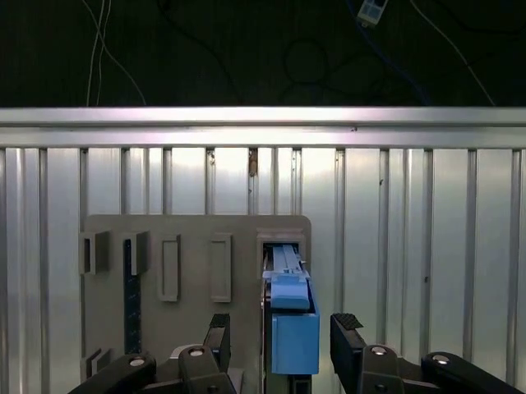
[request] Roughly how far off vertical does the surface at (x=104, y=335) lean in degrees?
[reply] 85°
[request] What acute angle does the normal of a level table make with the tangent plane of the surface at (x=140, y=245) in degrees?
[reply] 8°
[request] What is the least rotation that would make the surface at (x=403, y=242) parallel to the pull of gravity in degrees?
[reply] 90°
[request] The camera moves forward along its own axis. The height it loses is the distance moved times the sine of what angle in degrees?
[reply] 88°
